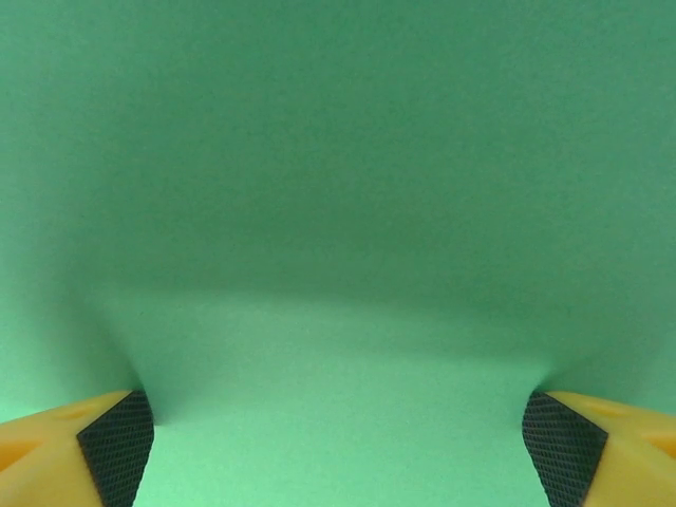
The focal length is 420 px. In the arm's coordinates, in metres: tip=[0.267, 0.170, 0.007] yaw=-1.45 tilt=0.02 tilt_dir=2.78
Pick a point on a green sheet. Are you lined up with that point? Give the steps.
Green sheet: pixel (341, 226)
Spot straight below the gripper: (339, 410)
Error right in the picture ≈ 0.001 m
Error up in the picture ≈ 0.046 m
Picture right, in the arm's axes = (cos(yaw), sin(yaw)) = (cos(-1.45), sin(-1.45)) = (0.121, -0.993)
Picture up, in the arm's axes = (-sin(yaw), cos(yaw)) = (0.993, 0.121)
Move = error right × picture right + error up × picture up = 0.001 × (0.121, -0.993) + 0.046 × (0.993, 0.121) = (0.046, 0.005) m
New position = tip + move = (0.267, 0.170) + (0.046, 0.005) = (0.313, 0.175) m
Length of the move = √(0.046² + 0.005²) = 0.046 m
Lined up (within 0.02 m)? 0.046 ≥ 0.02, so no
